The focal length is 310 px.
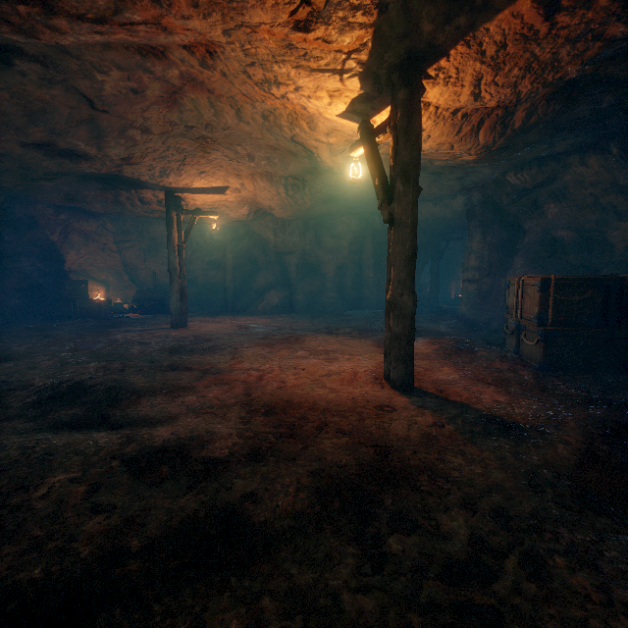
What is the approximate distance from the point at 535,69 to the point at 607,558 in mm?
5918

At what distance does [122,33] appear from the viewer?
4062mm

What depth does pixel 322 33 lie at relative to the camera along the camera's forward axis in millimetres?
3939

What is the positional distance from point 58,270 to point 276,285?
11331 mm

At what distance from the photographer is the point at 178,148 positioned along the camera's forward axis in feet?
28.5

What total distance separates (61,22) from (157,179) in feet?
21.5

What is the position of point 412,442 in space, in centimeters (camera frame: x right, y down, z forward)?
(103, 134, 328)

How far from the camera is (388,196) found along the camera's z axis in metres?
4.76

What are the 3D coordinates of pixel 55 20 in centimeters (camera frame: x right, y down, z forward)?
(-294, -335, 358)

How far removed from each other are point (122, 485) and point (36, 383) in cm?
377

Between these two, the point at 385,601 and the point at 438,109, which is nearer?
the point at 385,601

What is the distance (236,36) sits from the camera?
4145mm

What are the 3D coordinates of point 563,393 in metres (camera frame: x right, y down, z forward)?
(3.64, 1.17, 4.58)

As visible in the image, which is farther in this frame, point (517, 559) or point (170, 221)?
point (170, 221)

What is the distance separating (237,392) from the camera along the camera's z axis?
15.5 feet

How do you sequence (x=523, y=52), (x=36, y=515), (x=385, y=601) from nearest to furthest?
(x=385, y=601), (x=36, y=515), (x=523, y=52)

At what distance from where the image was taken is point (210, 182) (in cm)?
1084

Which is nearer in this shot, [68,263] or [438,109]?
[438,109]

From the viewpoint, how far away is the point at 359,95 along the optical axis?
5.16 m

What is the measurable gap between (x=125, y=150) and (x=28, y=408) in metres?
6.65

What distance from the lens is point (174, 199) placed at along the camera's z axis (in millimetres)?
10805

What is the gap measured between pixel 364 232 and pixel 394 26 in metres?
13.7

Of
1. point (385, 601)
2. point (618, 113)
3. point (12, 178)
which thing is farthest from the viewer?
point (12, 178)
